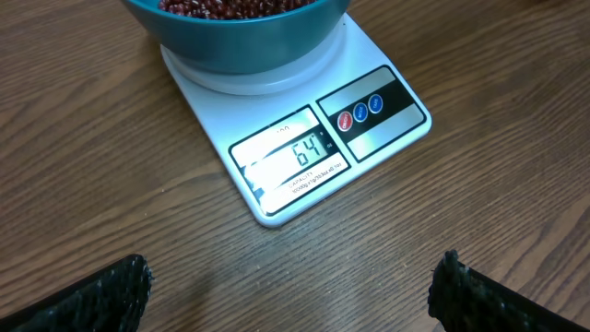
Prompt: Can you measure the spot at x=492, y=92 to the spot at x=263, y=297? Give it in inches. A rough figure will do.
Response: Approximately 10 in

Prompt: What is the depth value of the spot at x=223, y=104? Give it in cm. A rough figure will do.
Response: Approximately 22 cm

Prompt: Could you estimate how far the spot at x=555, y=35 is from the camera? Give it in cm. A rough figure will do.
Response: Approximately 28 cm

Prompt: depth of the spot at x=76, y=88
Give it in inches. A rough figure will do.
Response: Approximately 10 in

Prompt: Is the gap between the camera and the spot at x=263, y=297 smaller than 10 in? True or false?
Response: True

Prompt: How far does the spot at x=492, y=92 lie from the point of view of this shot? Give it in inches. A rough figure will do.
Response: Approximately 10 in

